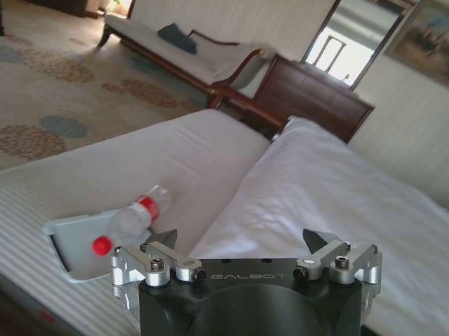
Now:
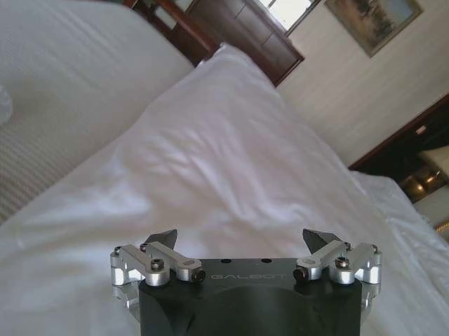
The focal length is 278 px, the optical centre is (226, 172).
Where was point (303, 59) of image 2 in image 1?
[373, 108]
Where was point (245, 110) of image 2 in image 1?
[315, 174]
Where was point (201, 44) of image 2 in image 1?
[272, 122]
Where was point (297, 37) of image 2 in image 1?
[363, 89]
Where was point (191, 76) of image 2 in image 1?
[268, 152]
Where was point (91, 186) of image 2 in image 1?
[222, 239]
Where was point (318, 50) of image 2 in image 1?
[388, 95]
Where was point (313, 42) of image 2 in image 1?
[380, 90]
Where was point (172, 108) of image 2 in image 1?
[258, 184]
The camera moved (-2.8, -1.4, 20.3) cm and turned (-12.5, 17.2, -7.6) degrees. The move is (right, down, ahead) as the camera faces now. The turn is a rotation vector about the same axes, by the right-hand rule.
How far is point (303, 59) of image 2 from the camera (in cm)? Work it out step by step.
Match in image 1: (373, 108)
Lens distortion: small
Corrected for the turn = (373, 108) rotated by (12.5, -17.2, 7.6) degrees = (295, 65)
Shift in x = 295 − 303 = -8 px, too small to triangulate
Depth by eye ≈ 272.0 cm
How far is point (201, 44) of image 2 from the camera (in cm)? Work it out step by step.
Match in image 1: (272, 122)
Lens distortion: small
Corrected for the turn = (272, 122) rotated by (12.5, -17.2, 7.6) degrees = (199, 58)
Shift in y = 58 − 44 = 14 px
Pixels from centre = 58 − 172 = -114 px
Depth = (focal length × move down − pixels from centre × move ahead) ÷ shift = (278 × (-1.4) − (-114) × 20.3) ÷ 14 = (-389.2 − (-2314.2)) ÷ 14 = 1925 ÷ 14 = 137.5 cm
